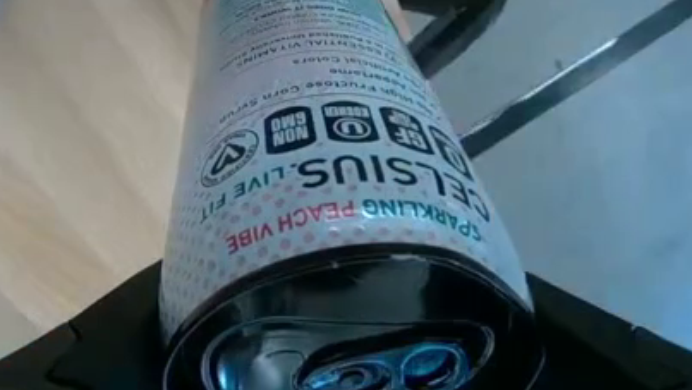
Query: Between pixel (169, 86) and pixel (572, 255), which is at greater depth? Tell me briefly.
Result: Pixel (572, 255) is further away.
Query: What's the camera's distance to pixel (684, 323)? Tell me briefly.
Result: The camera is 188.5 cm from pixel (684, 323).
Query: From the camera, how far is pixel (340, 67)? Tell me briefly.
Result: That's 9.4 cm.
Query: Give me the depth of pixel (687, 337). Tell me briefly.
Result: 192.1 cm or so.
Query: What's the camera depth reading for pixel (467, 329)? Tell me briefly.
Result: Estimated at 7.6 cm.
